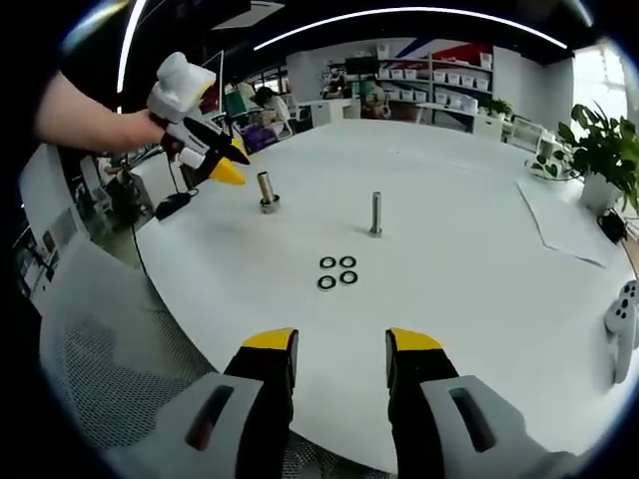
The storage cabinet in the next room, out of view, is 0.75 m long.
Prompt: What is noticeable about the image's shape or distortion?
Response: It has strong fisheye distortion, with dark rounded corners.

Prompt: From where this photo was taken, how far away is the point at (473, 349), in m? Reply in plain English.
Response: It's roughly 0.138 m from the lens.

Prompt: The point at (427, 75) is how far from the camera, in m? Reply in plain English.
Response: 3.373 m or so.

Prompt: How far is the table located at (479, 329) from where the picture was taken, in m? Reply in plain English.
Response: The table located at (479, 329) sits about 0.151 m away.

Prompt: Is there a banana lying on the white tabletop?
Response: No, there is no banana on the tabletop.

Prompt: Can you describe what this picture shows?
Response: A wide-angle view over a white table in an office-like room, with black, grey and yellow gripper jaws in front, some bolts and rings on the table, and a person's arm reaching in from the left with another gripper.

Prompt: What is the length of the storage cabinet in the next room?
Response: 0.75 m

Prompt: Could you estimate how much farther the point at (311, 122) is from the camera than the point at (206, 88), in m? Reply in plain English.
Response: That's about 3.230 m.

